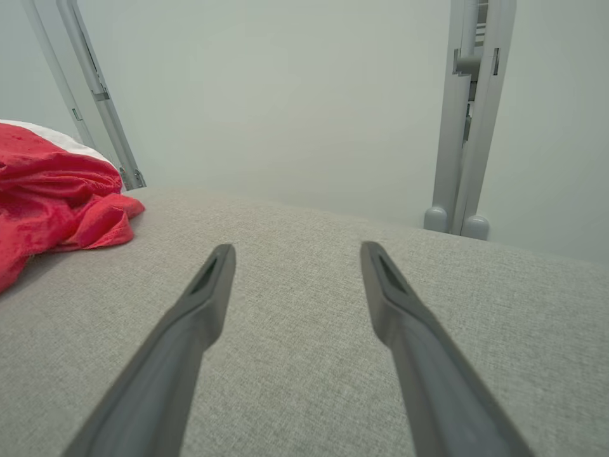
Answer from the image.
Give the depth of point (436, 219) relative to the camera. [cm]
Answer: Around 59.7 cm.
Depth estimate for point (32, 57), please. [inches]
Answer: Around 32.4 in.
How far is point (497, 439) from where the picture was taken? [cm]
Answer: Around 5.5 cm.
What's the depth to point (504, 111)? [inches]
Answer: Around 18.2 in.
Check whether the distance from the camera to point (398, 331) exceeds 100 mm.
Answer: No.
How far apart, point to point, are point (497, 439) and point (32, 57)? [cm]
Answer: Around 123.4 cm.
